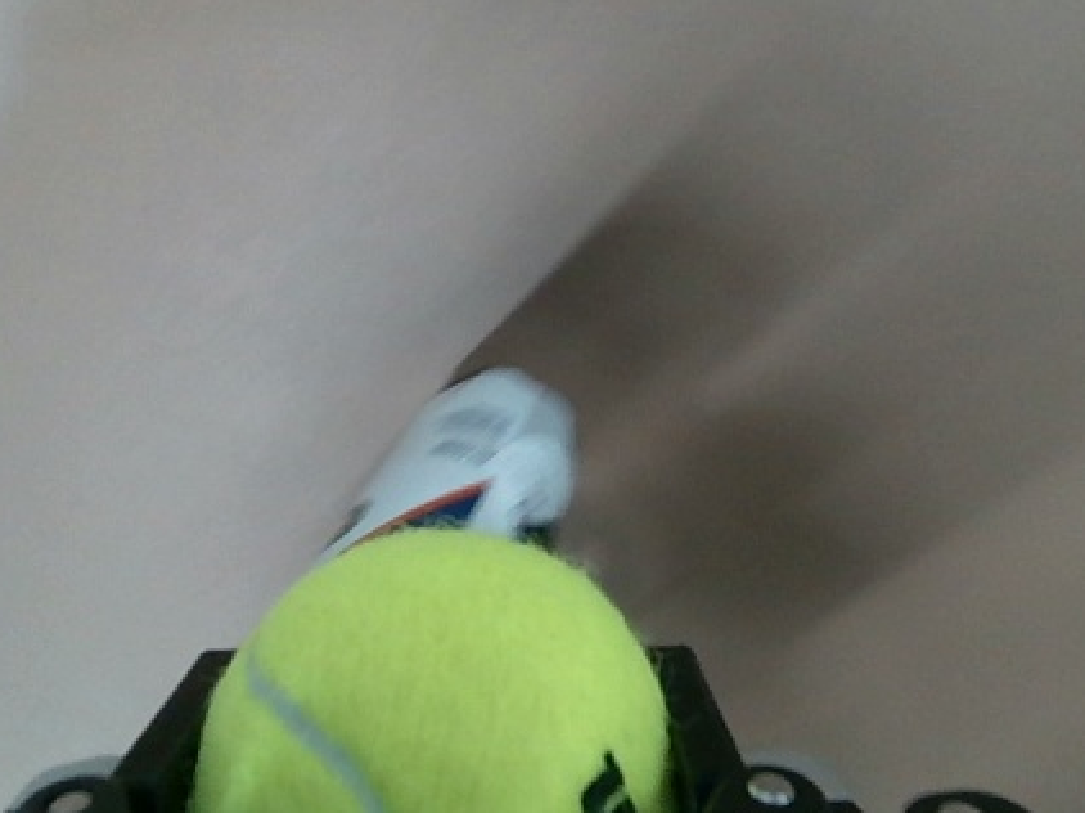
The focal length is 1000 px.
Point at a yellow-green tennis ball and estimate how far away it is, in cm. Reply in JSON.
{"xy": [435, 749], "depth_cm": 11.4}
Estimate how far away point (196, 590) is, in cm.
55.9
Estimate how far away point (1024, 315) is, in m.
0.386
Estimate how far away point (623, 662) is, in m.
0.130
